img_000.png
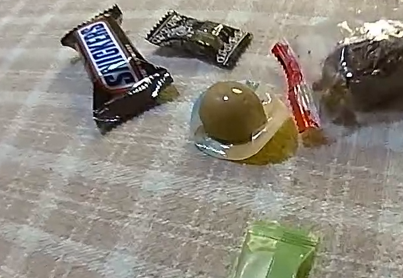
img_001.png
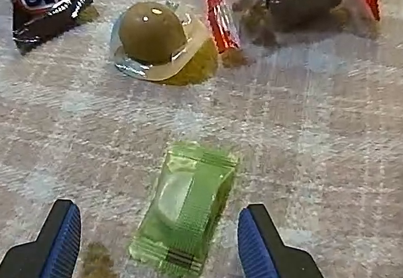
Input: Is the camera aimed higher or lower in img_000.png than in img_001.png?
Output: Higher.
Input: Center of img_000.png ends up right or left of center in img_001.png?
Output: Left.
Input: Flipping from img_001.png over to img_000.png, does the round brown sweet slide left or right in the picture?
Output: Right.
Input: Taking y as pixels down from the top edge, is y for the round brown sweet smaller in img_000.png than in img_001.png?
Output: No.
